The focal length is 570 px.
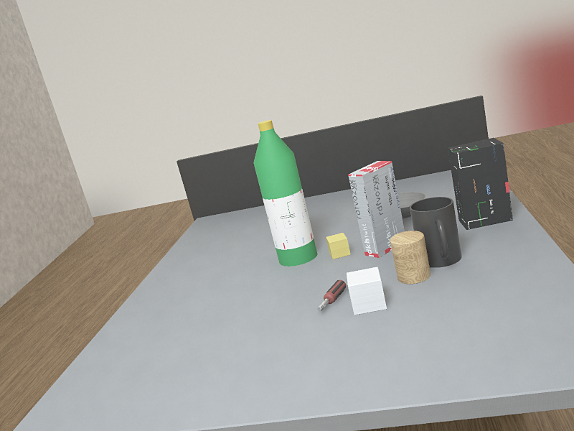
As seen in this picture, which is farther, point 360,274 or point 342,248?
point 342,248

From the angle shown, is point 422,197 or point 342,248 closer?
point 342,248

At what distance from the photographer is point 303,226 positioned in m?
1.216

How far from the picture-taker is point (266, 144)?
1.174m

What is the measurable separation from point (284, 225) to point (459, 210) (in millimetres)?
379

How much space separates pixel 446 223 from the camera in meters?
1.034

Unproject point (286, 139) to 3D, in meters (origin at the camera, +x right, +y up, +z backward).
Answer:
(-0.001, 0.224, -1.686)

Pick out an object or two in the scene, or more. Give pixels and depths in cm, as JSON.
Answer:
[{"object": "block", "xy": [338, 246], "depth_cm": 120.8}, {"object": "cube", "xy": [366, 291], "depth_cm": 94.5}, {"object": "bottle", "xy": [283, 198], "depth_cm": 118.8}, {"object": "box", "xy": [377, 207], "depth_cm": 114.8}]

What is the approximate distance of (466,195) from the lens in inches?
46.26

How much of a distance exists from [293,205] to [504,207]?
439mm

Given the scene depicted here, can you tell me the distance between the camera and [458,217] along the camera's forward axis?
4.197 ft

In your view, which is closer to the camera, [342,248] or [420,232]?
[420,232]

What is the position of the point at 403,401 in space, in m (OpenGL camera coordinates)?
(0.147, -0.235, -0.717)

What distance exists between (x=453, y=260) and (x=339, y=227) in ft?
1.293

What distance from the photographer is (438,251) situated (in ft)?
3.436

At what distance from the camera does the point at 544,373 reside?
2.312ft

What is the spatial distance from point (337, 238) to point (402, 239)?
0.221 meters

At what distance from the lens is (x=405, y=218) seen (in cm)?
135.6
